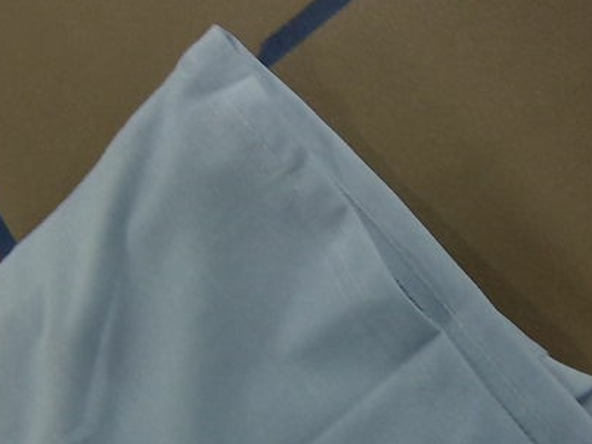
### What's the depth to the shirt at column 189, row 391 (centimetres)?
25.2 centimetres

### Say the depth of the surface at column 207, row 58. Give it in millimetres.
270 millimetres

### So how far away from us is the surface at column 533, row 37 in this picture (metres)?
0.243 metres

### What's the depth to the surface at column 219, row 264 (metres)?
0.254 metres

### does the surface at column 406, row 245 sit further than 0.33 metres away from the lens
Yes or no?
no

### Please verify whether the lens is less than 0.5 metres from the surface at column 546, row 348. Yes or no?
yes

